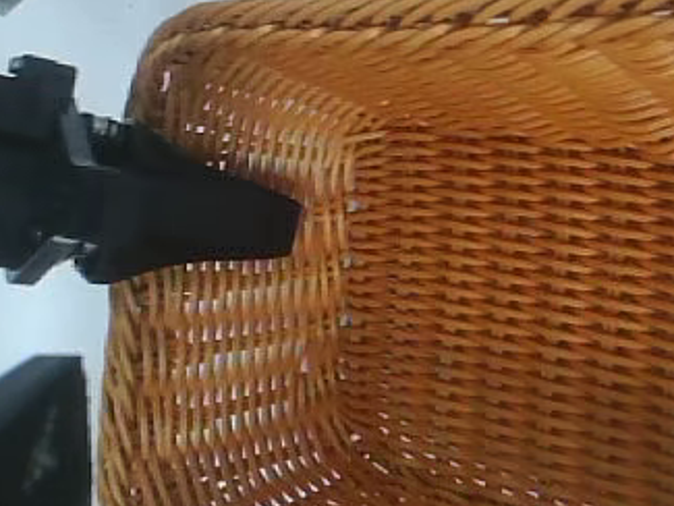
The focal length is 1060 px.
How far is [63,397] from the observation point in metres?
0.118

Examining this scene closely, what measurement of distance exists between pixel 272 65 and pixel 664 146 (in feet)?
0.420

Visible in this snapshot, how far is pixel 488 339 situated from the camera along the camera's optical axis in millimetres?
343

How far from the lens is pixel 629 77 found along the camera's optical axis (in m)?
0.243

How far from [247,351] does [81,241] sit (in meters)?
0.081

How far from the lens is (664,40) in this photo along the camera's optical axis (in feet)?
0.684

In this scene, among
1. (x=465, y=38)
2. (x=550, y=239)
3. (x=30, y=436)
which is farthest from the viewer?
(x=550, y=239)

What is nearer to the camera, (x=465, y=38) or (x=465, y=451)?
(x=465, y=38)

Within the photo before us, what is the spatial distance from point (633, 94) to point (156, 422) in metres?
0.198

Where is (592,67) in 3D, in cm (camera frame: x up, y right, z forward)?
(4.3, 6.0, 24.3)

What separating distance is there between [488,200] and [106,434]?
0.147m

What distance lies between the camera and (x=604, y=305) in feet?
1.018

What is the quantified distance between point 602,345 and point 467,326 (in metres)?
0.051

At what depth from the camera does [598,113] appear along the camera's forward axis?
279 mm

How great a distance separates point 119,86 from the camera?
1.680ft

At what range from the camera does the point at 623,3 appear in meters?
0.214

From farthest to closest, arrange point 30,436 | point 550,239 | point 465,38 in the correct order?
point 550,239 → point 465,38 → point 30,436

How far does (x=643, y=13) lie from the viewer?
210mm

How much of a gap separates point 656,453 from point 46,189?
0.194 metres

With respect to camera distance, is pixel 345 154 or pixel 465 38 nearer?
pixel 465 38

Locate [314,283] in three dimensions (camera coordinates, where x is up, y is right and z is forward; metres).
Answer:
(-0.011, -0.007, 0.393)

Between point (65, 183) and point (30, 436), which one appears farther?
point (65, 183)

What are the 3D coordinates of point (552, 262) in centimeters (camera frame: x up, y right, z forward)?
(-0.3, 6.7, 32.3)
